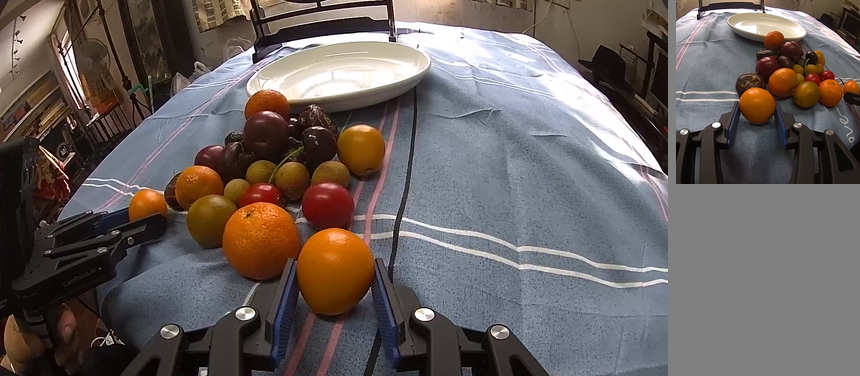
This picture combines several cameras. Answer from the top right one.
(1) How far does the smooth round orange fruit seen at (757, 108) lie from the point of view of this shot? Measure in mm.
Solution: about 99 millimeters
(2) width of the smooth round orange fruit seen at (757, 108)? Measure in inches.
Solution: about 1.5 inches
